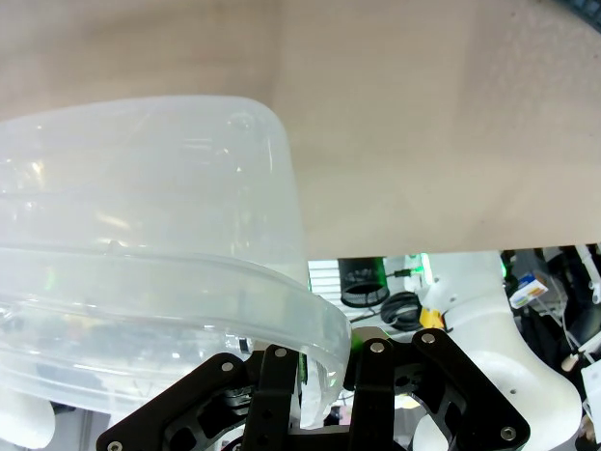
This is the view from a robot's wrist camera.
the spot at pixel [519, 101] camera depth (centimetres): 22
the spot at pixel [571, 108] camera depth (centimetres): 22
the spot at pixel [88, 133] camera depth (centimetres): 21
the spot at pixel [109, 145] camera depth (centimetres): 22
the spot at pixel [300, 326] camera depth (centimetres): 9
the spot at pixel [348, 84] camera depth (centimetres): 22
